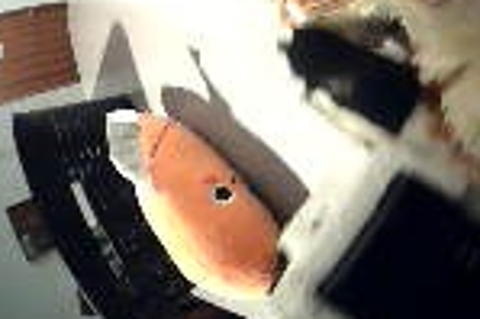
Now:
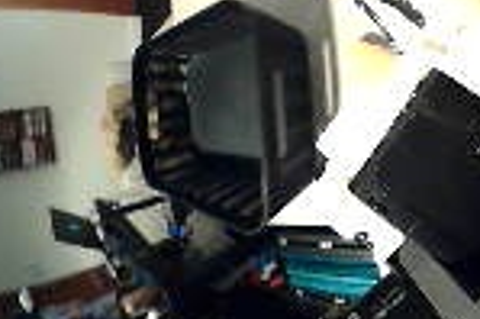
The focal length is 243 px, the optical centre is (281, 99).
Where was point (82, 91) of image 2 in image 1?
hidden
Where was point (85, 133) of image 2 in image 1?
hidden
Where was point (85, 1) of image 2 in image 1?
[63, 77]
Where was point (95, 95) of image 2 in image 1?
hidden
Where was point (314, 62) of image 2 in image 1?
hidden
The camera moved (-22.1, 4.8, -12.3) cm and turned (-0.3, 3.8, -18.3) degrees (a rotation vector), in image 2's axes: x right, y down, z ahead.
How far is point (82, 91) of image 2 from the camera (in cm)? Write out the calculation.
In image 1: hidden, so can't triangulate
Depth ≈ 204.3 cm
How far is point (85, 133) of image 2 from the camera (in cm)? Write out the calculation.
In image 1: hidden, so can't triangulate
Depth ≈ 199.8 cm
